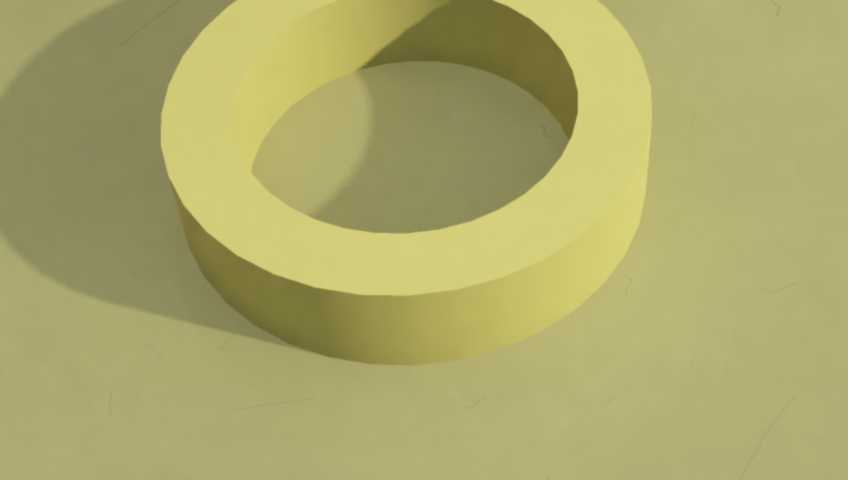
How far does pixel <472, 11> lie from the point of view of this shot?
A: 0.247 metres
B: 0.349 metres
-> B
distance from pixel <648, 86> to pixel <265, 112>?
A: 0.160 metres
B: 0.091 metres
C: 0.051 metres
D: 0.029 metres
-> B
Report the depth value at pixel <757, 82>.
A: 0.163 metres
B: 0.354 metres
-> B
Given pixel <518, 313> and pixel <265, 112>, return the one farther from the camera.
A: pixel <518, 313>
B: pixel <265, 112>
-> B
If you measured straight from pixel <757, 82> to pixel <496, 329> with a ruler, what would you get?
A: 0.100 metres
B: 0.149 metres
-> A
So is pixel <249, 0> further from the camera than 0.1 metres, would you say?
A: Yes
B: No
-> A
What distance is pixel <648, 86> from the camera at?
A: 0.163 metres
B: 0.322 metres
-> B
